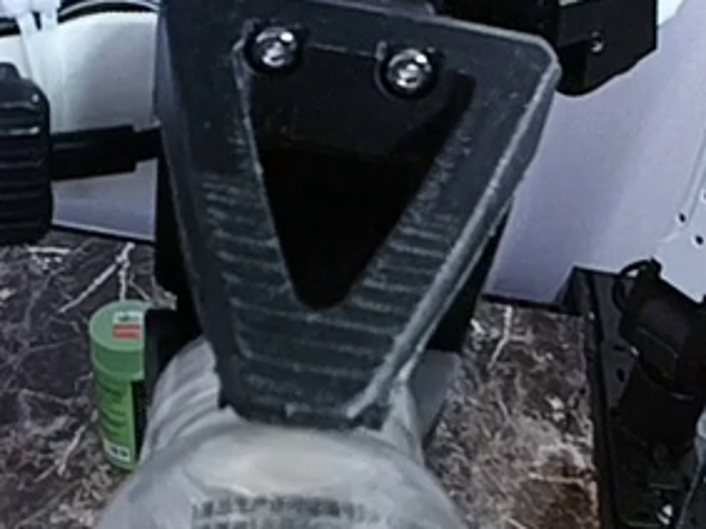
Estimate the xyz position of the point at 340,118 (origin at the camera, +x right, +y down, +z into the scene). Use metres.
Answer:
(-0.002, -0.023, 0.133)

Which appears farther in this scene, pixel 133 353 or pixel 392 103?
pixel 133 353

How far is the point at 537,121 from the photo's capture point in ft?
0.409

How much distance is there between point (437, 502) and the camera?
0.096 meters

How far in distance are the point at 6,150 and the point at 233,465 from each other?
0.320ft

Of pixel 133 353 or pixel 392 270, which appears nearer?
pixel 392 270

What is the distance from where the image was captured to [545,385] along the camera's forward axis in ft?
2.168

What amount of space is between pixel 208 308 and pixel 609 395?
59.4 cm

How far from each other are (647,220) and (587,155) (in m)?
0.090

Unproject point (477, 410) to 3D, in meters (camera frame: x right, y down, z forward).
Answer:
(0.093, 0.108, 0.628)

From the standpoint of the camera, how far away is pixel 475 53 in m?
0.129

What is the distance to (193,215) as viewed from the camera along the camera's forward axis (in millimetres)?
106

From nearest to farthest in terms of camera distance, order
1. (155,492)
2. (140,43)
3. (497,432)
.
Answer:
1. (155,492)
2. (140,43)
3. (497,432)

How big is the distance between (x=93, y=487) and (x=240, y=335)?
47.7 cm

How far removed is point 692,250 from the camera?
50.6 cm

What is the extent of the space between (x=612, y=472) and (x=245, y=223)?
0.532m

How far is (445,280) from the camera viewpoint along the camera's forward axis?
0.106 metres

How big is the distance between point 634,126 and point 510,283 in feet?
0.649

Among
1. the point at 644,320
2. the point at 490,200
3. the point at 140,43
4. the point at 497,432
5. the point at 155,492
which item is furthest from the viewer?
the point at 497,432

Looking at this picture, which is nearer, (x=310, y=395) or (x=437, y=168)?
(x=310, y=395)

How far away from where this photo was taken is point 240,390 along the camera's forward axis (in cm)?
9.0

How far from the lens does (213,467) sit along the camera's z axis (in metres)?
0.091

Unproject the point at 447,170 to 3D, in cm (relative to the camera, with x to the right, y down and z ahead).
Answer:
(1.3, -1.3, 11.6)
